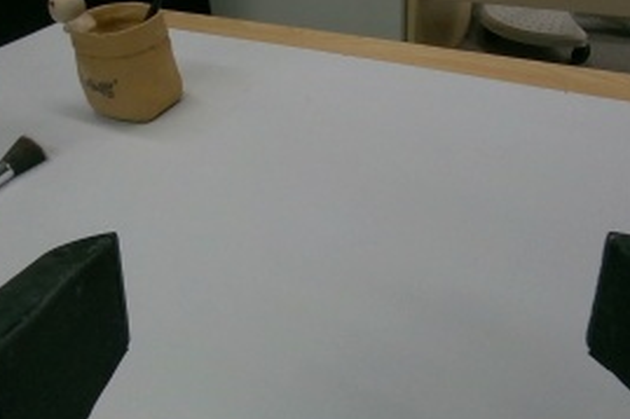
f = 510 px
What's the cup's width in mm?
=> 76 millimeters.
